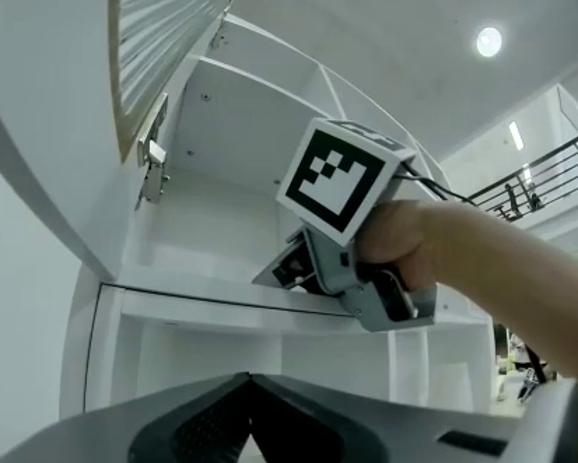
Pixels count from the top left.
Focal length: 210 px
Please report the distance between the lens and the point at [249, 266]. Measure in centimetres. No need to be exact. 43 cm
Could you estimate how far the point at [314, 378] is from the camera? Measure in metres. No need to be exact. 0.28 m
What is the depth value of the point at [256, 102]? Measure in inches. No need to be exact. 13 in
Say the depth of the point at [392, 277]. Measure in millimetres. 147 mm
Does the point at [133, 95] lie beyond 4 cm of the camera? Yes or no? yes
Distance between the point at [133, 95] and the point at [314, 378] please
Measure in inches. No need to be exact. 15 in
